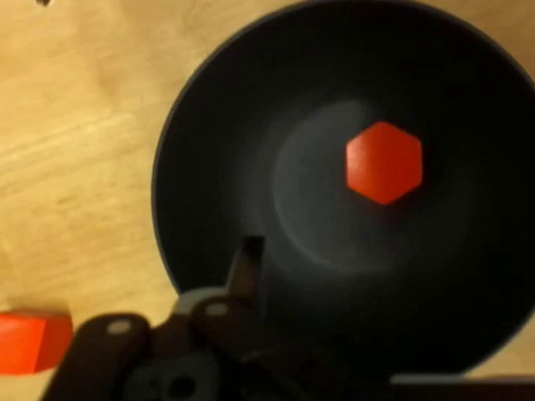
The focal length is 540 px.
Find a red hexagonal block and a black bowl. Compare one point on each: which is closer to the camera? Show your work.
Red hexagonal block: pixel (385, 162), depth ≈ 24.6 cm
Black bowl: pixel (312, 298), depth ≈ 28.6 cm
Comparison: 24.6 < 28.6
Answer: red hexagonal block
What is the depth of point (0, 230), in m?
0.321
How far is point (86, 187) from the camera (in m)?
0.308
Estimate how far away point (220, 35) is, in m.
0.280
